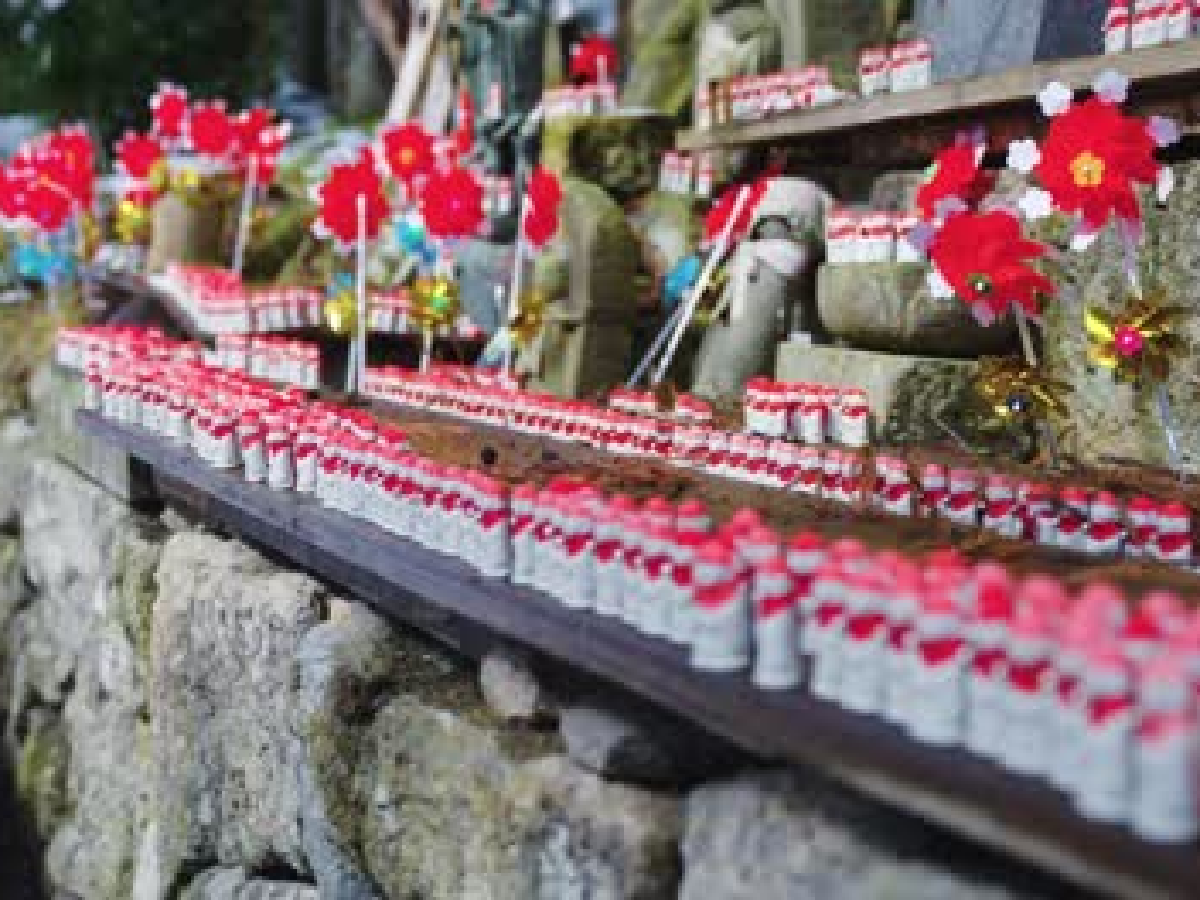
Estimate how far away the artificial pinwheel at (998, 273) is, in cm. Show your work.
Endpoints: (948, 216), (1036, 313)
Real size ~ 31.5 cm
Size in the image = sqrt((1036 - 948)**2 + (313 - 216)**2) = 131 px
Focal length ~ 1600 px
Depth = focal length * real size / size in the image = 1600 * 31.5 / 131 = 384.7 cm
